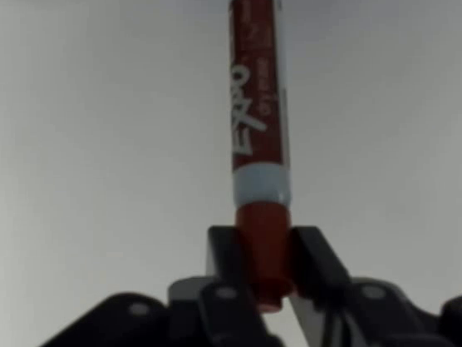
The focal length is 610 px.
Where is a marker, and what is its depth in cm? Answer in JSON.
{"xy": [258, 75], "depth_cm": 18.4}
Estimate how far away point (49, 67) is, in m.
0.29
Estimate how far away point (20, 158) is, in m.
0.29
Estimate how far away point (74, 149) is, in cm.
29.7
